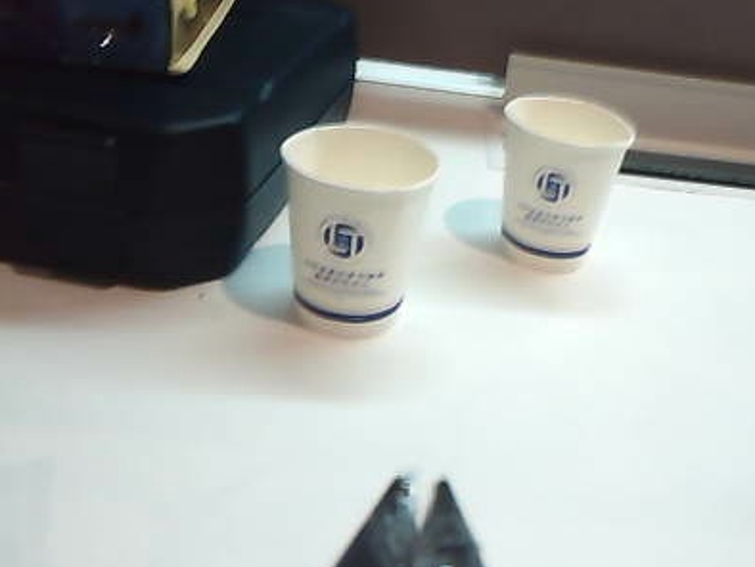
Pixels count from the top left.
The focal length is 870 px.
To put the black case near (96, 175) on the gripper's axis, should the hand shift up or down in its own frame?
down
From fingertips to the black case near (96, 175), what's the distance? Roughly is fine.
approx. 361 millimeters
